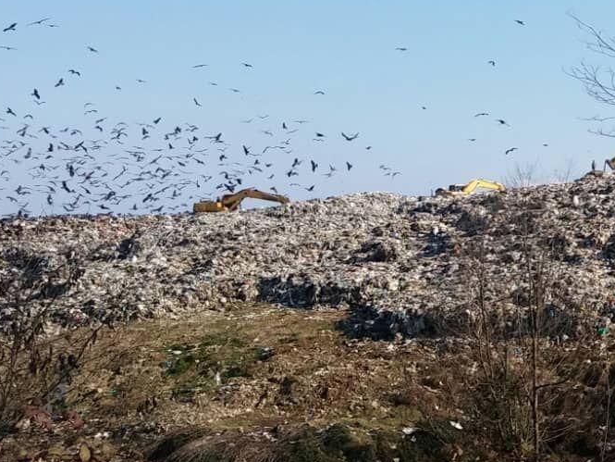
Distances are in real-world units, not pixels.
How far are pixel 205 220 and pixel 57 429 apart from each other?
9.56 metres

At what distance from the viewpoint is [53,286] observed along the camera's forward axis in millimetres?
12724

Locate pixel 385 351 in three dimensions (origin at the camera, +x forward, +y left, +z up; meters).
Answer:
(10.12, -0.80, -1.24)

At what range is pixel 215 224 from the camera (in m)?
16.9

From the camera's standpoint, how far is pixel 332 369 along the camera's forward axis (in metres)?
9.67

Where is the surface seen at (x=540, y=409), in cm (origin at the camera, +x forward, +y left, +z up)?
(689, -165, -126)

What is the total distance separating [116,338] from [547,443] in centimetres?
519

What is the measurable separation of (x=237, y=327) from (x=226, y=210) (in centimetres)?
844

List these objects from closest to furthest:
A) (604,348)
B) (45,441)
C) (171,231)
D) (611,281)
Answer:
(45,441) < (604,348) < (611,281) < (171,231)

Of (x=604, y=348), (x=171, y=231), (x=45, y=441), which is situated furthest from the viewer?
(x=171, y=231)

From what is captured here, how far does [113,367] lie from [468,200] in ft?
27.6

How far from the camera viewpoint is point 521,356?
666cm

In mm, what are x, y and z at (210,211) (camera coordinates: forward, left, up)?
(19806, 1952, 391)

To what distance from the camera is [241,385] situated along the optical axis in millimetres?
9413

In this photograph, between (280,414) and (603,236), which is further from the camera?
(603,236)

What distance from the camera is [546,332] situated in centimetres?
779

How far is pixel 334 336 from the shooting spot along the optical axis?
35.5ft

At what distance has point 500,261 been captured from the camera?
11.4 meters

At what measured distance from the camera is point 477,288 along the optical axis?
7308 mm

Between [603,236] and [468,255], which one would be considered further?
[603,236]

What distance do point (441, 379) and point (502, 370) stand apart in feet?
5.70

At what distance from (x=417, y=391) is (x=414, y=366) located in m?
1.07

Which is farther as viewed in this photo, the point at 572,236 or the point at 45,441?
the point at 572,236
